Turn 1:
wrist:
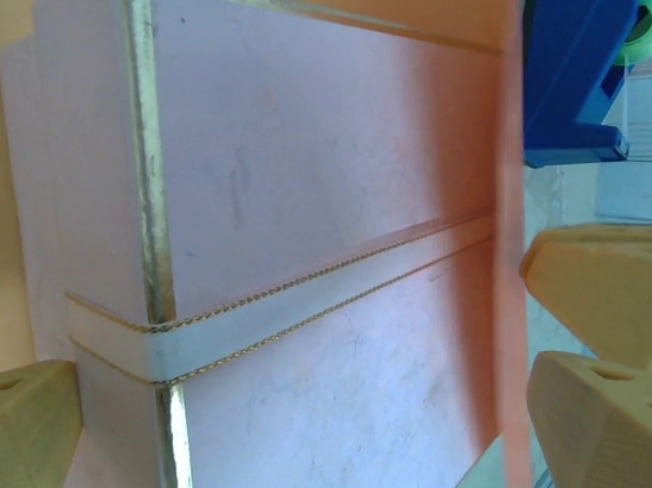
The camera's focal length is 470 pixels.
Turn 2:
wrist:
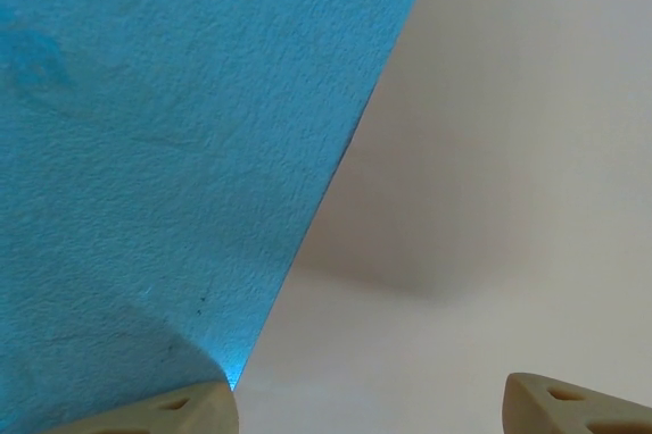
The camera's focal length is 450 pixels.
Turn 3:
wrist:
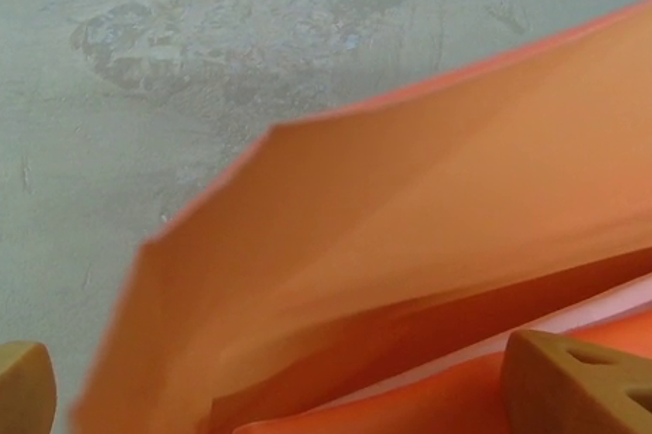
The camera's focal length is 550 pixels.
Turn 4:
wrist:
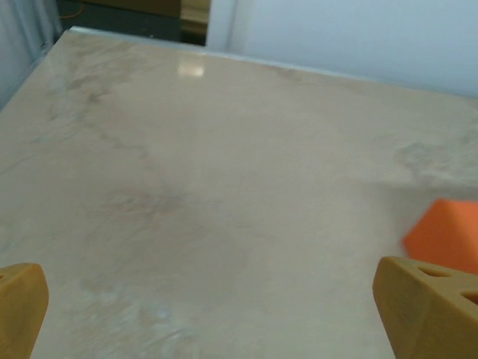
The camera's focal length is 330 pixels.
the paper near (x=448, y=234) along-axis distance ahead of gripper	0.131 m
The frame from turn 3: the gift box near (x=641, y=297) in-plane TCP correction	right 0.072 m, up 0.001 m
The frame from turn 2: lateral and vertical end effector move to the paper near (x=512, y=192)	right 0.037 m, up 0.033 m
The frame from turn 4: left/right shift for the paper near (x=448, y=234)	right 0.186 m
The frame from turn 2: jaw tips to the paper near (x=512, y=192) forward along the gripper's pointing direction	0.036 m
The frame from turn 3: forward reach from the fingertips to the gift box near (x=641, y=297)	0.015 m
